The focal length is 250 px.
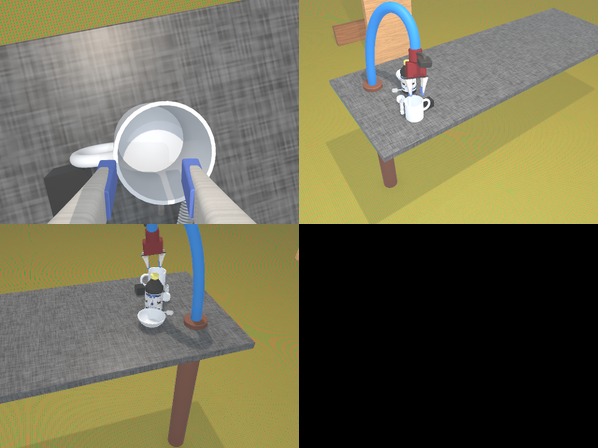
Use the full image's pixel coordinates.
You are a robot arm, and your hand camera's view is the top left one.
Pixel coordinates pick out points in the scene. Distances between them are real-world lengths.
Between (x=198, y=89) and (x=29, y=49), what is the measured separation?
178 millimetres

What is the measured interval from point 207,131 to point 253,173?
0.438ft

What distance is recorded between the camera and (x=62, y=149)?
256mm

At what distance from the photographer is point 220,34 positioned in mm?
275

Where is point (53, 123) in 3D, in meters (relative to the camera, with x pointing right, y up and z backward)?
(-0.097, -0.012, -0.254)

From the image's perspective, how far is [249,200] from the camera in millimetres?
283

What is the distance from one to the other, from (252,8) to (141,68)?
0.465 feet

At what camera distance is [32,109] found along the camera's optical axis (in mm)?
251

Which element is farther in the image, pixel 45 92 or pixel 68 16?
pixel 68 16

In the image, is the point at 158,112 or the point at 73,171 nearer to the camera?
the point at 73,171

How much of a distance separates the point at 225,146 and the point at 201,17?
14.3 cm

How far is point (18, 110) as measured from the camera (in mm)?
249

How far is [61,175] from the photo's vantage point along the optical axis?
221mm

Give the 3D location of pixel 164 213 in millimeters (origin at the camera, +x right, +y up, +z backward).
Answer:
(16, -109, -271)

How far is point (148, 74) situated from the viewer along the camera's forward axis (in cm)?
26.6

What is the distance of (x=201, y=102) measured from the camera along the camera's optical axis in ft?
0.90

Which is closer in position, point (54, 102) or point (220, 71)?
point (54, 102)
